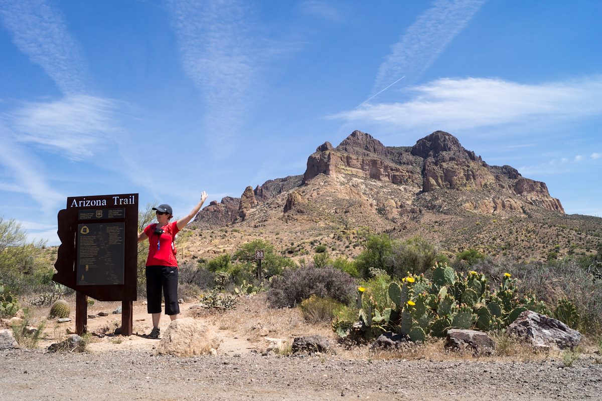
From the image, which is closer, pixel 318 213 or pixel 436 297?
pixel 436 297

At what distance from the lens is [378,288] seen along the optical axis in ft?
29.7

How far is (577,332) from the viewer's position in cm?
638

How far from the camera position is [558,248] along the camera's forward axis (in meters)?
35.8

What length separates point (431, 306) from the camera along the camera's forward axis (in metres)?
6.97

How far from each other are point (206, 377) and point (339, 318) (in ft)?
12.1

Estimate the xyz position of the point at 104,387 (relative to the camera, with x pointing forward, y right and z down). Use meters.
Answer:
(4.81, -2.12, 2.02)

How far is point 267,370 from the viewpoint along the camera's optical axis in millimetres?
5461

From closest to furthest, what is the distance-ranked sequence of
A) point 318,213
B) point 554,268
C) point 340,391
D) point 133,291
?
1. point 340,391
2. point 133,291
3. point 554,268
4. point 318,213

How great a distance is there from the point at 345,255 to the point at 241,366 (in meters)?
33.5

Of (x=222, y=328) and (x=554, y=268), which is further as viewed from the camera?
(x=554, y=268)

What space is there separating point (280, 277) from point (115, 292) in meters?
6.70

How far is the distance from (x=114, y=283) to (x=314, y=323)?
396cm

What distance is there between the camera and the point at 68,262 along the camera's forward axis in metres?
8.33

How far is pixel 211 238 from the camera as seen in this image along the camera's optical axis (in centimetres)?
5272

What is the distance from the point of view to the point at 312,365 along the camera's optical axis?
5648 millimetres

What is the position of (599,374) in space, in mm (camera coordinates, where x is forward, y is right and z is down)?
(4902, 3281, 1918)

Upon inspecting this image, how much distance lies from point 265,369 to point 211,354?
1444 millimetres

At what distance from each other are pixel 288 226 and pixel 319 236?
37.9 feet

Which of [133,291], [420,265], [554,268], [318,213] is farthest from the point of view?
[318,213]

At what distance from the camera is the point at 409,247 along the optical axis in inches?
792

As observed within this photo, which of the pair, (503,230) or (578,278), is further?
(503,230)

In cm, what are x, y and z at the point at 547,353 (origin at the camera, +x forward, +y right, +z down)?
(583, 322, 201)
